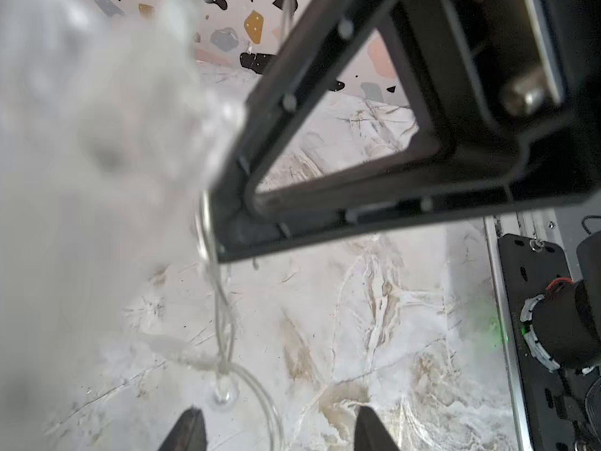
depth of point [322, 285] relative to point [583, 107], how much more Around 29.1 centimetres deeper.
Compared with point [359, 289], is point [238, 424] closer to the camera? yes
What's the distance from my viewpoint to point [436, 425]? About 31.7 centimetres from the camera.
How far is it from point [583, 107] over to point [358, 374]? It's about 29.2 centimetres.
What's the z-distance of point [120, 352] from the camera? About 29.2 centimetres.
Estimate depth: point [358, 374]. Approximately 32.3 centimetres.
